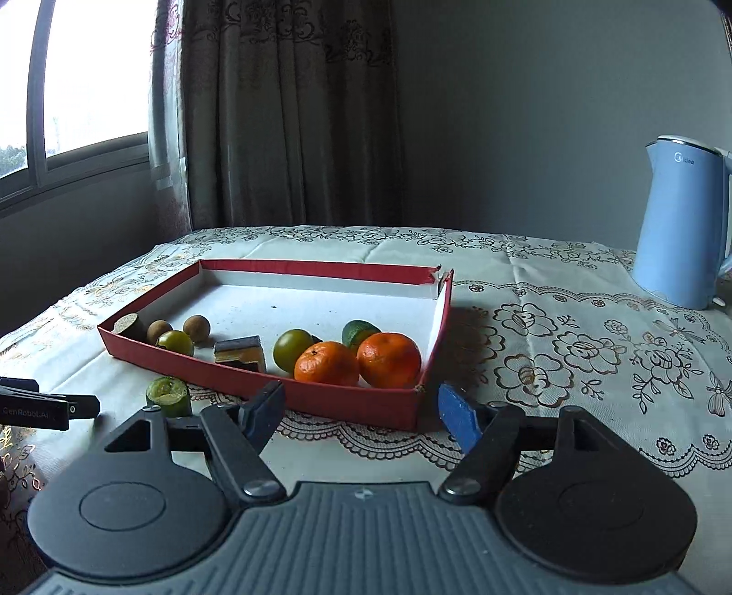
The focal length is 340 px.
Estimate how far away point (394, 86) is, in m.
1.14
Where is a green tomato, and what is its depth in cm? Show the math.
Position in the image: (291, 346)
Edges: (278, 366), (304, 330)
Apparent size = √((304 - 278)² + (366 - 330)²) = 44 px
Physical size ≈ 3.4 cm
Distance = focal length · physical size / apparent size = 340 · 3.4 / 44 = 26.3 cm
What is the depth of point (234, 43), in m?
0.64
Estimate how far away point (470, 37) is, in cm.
89.4
